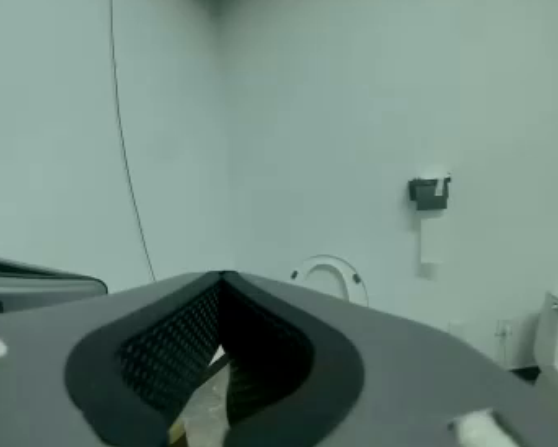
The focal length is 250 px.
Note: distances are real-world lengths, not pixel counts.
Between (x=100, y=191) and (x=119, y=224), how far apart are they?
0.17 metres

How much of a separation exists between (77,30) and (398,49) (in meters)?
1.54

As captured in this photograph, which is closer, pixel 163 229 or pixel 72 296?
pixel 72 296

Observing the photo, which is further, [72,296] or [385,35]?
[385,35]

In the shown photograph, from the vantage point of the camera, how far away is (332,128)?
1.27 metres

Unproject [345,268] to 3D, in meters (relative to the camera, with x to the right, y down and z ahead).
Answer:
(0.278, 0.192, 1.083)

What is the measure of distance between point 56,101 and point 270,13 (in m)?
1.41

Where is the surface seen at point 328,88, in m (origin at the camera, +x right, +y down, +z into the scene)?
(0.299, -0.712, 1.226)

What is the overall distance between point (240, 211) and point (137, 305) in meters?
1.55

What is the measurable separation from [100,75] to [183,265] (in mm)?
1025

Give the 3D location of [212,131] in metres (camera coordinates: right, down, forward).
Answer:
(-0.405, -0.569, 1.426)

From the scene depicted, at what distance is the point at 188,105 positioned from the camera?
4.000 feet

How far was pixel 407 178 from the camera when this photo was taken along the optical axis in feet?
3.81

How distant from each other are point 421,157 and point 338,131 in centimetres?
43.3

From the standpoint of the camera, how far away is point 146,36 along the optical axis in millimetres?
897

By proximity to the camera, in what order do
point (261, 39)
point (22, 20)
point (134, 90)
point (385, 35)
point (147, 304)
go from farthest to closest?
point (261, 39) → point (385, 35) → point (134, 90) → point (22, 20) → point (147, 304)

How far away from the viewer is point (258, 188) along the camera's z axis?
5.014 ft

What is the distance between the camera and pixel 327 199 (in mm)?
1354

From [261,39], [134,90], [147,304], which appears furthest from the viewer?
[261,39]

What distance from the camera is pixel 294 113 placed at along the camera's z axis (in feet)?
4.39

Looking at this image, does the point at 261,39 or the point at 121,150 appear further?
the point at 261,39

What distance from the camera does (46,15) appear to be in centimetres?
45.7

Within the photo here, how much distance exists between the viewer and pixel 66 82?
616mm
